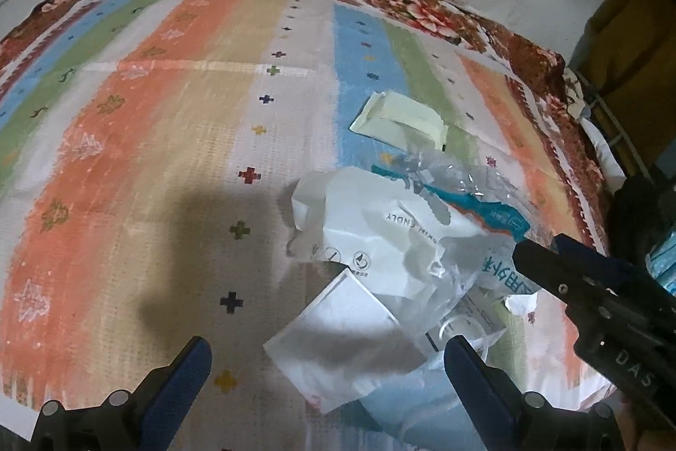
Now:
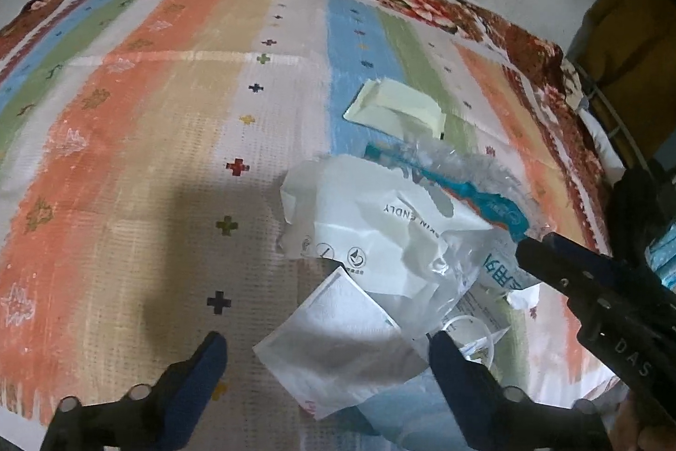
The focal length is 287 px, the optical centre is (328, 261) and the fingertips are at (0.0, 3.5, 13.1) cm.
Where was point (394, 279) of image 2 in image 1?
[395, 281]
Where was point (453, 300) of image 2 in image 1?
[449, 301]
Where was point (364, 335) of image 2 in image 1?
[368, 332]
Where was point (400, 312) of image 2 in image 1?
[401, 312]
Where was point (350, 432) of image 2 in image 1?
[354, 426]
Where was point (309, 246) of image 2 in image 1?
[318, 250]
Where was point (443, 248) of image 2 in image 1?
[440, 253]
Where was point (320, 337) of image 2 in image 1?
[326, 334]
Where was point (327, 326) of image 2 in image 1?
[333, 324]
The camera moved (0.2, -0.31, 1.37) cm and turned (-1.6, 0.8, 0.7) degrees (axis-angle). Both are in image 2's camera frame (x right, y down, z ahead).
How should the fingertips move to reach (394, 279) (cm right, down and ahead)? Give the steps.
Match in image 1: (395, 281)
Lens distortion: small
With the camera's turn undone = (395, 281) rotated by (1.6, -0.8, -0.7) degrees = (391, 272)
Parallax in y = 272 - 279 = -7 px, too small to triangulate
Depth by eye ≈ 14.8 cm
Right of the camera = (x - centre x) × depth / focal length = (394 - 328) × 14.8 / 287 = 3.4 cm
Down from the camera = (y - centre y) × depth / focal length = (279 - 261) × 14.8 / 287 = 0.9 cm
Offset = (right, down, depth) - fingertips = (3.4, 0.9, 14.8) - (0.0, 3.5, 13.1) = (3.4, -2.6, 1.7) cm
Between the fingers? no
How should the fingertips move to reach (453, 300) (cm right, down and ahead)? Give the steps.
Match in image 1: (449, 301)
Lens distortion: small
With the camera's turn undone = (449, 301) rotated by (1.6, -0.8, -0.7) degrees = (444, 291)
Parallax in x = 444 - 453 = -9 px, too small to triangulate
Depth by eye ≈ 15.8 cm
Right of the camera ≈ 7.4 cm
Down from the camera ≈ 2.3 cm
Offset = (right, down, depth) - fingertips = (7.4, 2.3, 15.8) - (0.0, 3.5, 13.1) = (7.4, -1.2, 2.7) cm
Between the fingers? no
